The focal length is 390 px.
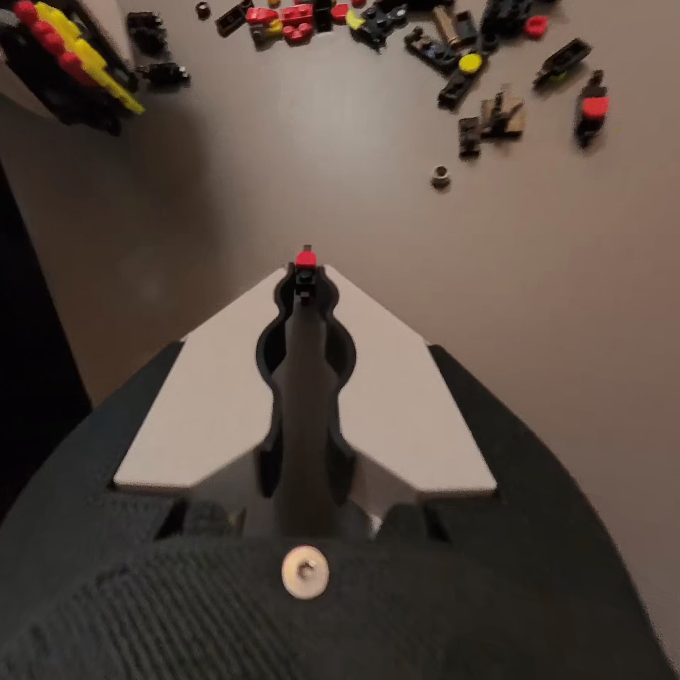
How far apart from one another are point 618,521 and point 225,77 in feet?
0.81

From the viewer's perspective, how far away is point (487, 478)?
0.231ft

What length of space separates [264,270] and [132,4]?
7.88 inches

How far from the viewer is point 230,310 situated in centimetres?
10.4

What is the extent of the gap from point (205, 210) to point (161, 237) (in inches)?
0.98

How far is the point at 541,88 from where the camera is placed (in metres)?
0.16

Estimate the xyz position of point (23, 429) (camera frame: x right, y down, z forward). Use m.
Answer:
(-0.134, 0.036, 0.157)

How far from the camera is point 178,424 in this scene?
0.241ft

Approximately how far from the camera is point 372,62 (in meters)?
0.17

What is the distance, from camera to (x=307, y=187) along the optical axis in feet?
0.56

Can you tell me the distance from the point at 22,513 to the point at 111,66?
0.411ft

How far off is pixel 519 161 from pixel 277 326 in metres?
0.12

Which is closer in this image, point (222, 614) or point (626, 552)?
point (222, 614)

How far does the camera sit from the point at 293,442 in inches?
5.96

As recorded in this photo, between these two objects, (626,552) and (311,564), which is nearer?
(311,564)

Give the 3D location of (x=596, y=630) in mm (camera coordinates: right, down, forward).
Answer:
(31, 35, 55)

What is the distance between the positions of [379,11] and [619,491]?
219 millimetres

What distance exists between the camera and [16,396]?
158 mm

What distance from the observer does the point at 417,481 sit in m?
0.07

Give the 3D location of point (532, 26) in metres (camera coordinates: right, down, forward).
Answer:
(0.082, -0.138, 0.165)
